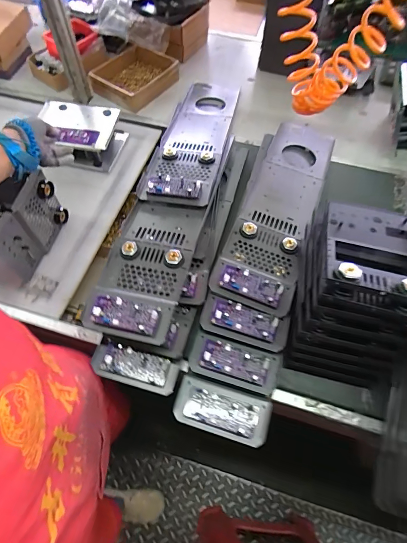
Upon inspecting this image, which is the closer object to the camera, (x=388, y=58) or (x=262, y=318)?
(x=262, y=318)

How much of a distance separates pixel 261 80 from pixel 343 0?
368mm

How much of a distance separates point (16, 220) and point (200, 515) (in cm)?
108.4

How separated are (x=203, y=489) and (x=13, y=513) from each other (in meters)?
1.083

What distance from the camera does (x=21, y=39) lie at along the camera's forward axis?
105.0cm

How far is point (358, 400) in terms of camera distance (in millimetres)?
589

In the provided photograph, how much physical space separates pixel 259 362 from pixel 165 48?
1.023 metres

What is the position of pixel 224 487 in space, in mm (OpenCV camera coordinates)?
(72, 741, 1157)

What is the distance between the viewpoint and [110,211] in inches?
32.73

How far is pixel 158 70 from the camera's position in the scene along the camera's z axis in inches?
42.07

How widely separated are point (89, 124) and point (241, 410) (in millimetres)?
815

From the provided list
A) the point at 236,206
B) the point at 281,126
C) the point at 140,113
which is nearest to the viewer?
the point at 236,206

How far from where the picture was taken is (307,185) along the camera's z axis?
792 millimetres

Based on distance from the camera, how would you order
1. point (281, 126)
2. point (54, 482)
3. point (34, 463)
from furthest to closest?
1. point (281, 126)
2. point (54, 482)
3. point (34, 463)

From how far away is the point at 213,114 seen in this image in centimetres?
96.1

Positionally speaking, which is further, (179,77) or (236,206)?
(179,77)

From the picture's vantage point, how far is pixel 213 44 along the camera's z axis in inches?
45.80

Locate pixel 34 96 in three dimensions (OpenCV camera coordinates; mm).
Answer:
(-523, -540, 1045)

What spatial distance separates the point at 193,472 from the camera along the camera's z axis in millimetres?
1178

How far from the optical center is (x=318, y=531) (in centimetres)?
109.9

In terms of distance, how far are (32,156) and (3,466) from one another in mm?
466

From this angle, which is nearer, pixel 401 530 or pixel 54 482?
pixel 54 482

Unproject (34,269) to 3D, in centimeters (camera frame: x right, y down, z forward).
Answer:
(-36.6, -0.5, 72.9)
